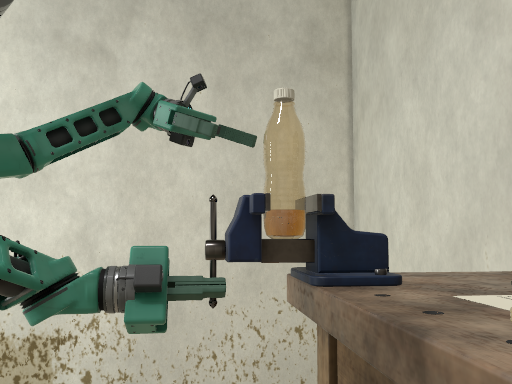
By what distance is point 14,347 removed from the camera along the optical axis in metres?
2.127

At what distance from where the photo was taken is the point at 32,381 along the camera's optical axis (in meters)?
2.125

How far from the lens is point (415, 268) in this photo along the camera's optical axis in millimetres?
1716

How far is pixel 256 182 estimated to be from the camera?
2.324 metres

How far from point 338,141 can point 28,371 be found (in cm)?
177.3

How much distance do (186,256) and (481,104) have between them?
1.428 metres

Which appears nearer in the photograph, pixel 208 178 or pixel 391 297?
pixel 391 297

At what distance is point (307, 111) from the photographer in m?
2.385

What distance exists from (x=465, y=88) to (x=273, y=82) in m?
1.122

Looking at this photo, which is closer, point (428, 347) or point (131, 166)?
point (428, 347)

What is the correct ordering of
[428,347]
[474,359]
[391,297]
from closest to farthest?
[474,359] → [428,347] → [391,297]

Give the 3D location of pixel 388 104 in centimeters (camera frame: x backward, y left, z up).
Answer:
(-197.2, -54.1, 35.7)

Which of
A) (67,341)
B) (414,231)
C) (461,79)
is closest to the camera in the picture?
(461,79)

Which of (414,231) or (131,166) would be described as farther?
(131,166)

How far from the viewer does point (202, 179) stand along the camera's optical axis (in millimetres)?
2292

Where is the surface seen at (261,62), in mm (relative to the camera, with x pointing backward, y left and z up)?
(-2375, -27, 637)

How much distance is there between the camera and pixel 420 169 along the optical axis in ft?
5.534

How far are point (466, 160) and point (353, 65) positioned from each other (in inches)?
45.39

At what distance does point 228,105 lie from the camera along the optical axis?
233.6cm

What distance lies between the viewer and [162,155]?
2276mm

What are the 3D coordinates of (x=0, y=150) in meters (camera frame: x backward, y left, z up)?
(-0.772, 0.408, 0.066)

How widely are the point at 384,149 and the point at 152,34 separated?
1.221 meters

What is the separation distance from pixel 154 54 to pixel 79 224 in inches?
34.39
